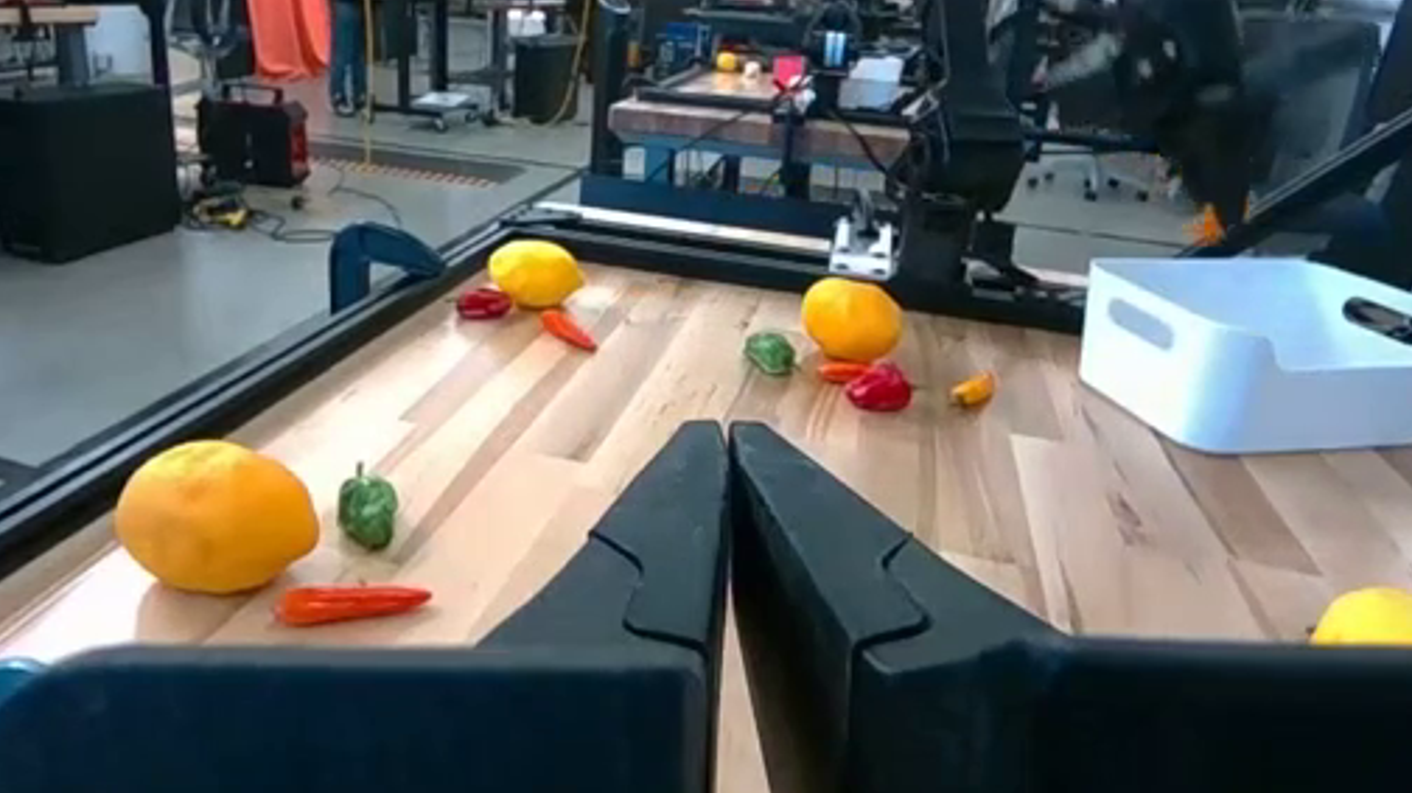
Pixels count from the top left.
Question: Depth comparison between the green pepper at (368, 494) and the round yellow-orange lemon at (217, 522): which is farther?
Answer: the green pepper

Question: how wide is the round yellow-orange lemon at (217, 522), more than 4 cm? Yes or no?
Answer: yes

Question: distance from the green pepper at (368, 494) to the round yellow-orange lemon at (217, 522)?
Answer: 7.0 cm

